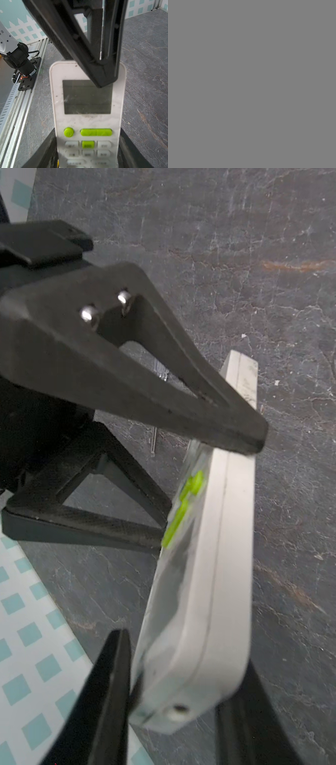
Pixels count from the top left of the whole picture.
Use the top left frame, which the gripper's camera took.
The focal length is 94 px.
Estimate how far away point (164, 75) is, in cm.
30.2
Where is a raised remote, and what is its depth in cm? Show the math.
Position in the image: (87, 120)
Edge pixels: (53, 114), (122, 114)
Apparent span = 122 − 53 = 69 px
Actual span ≈ 5.4 cm
Depth = focal length × actual span / apparent span = 94 × 5.4 / 69 = 7.4 cm
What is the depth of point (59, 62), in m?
0.063
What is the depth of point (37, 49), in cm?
60.4
